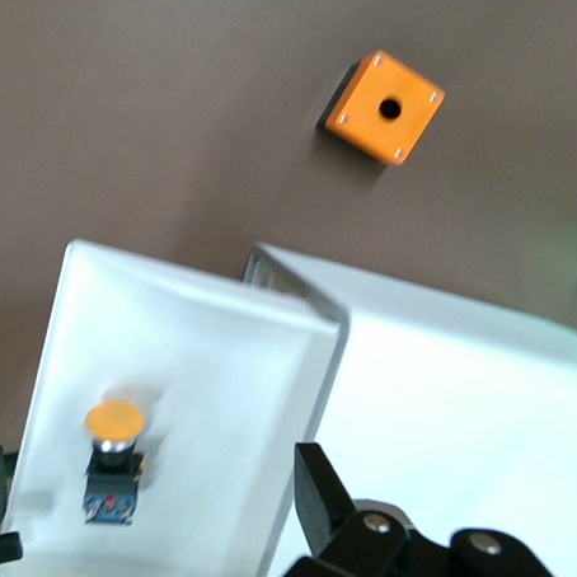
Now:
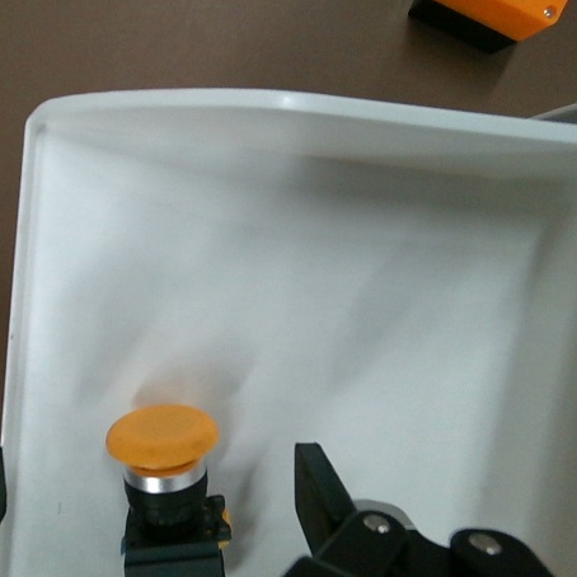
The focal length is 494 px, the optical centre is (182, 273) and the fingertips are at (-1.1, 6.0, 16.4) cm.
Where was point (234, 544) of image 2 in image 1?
[145, 477]
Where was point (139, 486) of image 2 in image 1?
[99, 447]
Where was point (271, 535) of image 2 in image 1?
[166, 474]
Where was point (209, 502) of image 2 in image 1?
[134, 456]
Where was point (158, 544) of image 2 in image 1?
[105, 473]
